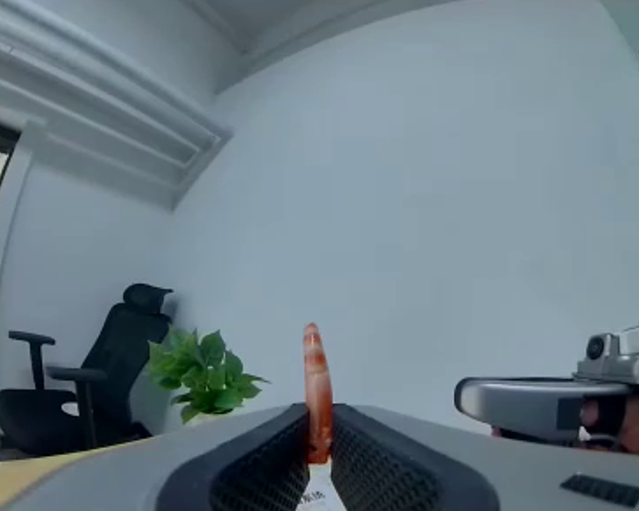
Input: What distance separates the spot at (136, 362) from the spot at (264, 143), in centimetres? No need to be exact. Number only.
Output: 129
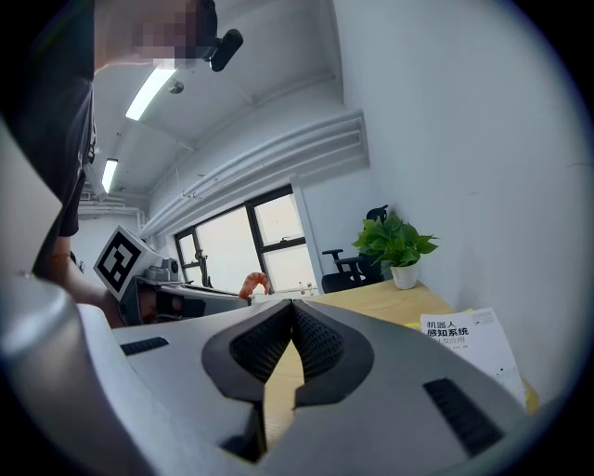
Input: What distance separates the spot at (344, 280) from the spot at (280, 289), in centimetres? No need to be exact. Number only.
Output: 133
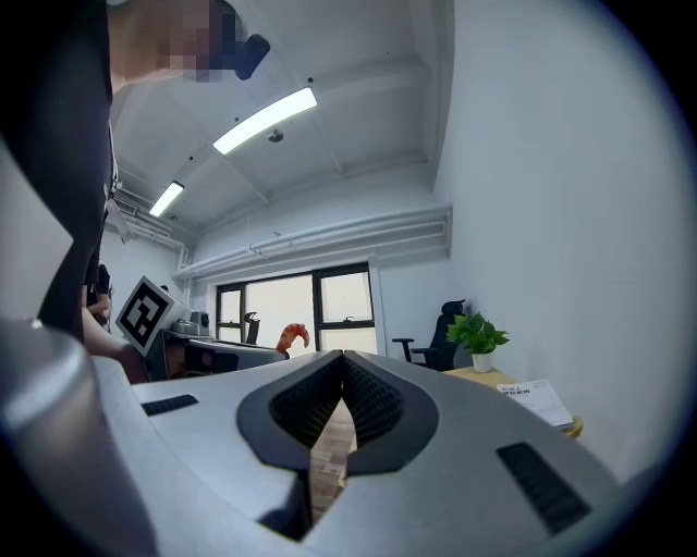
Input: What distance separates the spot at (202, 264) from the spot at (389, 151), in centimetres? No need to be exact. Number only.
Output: 377
